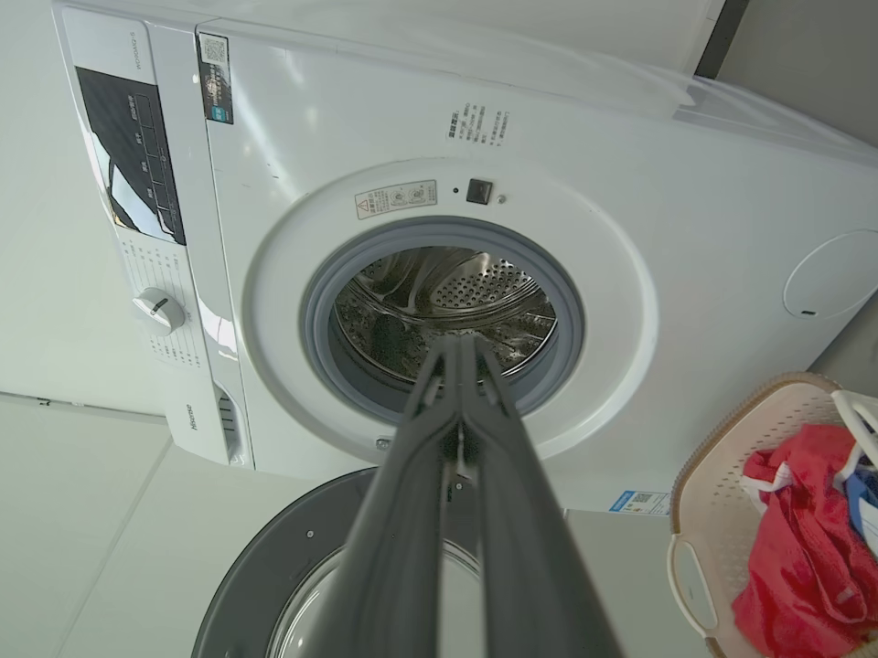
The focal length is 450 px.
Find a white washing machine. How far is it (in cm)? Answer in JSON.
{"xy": [390, 179], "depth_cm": 41.9}
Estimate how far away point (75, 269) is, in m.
1.088
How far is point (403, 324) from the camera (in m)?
0.964
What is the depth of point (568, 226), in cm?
44.9
